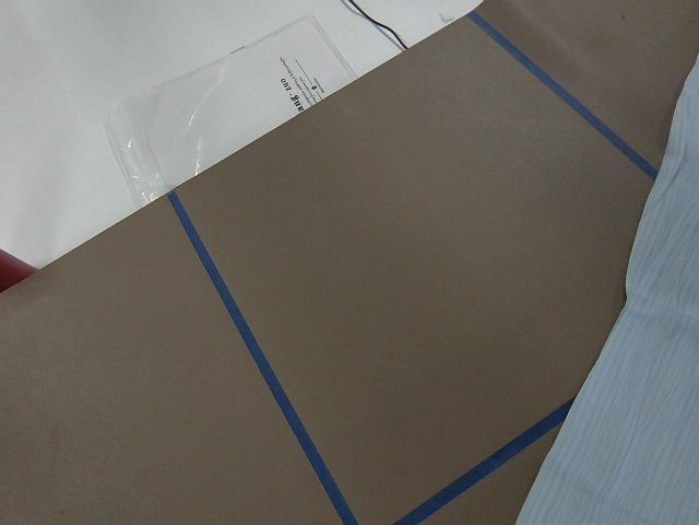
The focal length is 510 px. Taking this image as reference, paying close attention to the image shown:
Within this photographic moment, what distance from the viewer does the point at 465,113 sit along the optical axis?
1.764 feet

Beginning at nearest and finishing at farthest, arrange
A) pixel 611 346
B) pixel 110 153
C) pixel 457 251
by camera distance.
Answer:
pixel 611 346 < pixel 457 251 < pixel 110 153

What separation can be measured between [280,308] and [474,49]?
0.361 m

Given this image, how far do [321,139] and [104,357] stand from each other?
311 mm

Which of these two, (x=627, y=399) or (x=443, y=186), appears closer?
(x=627, y=399)

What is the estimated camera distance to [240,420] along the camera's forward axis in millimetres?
445

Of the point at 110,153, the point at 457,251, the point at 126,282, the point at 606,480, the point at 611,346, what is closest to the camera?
the point at 606,480

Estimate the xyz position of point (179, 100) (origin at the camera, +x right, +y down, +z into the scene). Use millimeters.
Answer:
(-250, -243, 746)

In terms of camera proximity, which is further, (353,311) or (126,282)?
(126,282)

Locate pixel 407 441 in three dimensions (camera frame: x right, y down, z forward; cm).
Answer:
(4.8, 14.4, 41.8)

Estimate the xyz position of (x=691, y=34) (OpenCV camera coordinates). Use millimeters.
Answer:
(363, -245, 534)

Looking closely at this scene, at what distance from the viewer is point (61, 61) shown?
822 mm

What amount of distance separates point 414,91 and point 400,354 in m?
0.294

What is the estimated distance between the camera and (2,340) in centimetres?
51.1

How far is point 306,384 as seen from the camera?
449 millimetres

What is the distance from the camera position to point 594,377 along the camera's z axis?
0.414 m

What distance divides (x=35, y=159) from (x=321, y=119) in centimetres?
46.9

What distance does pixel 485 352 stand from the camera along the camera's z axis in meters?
0.436

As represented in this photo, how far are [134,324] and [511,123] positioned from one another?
43.0 cm

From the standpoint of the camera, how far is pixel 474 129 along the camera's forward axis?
1.733 feet

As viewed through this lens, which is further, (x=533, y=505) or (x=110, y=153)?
(x=110, y=153)

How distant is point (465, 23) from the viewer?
586mm

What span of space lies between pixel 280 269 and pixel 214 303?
71 millimetres
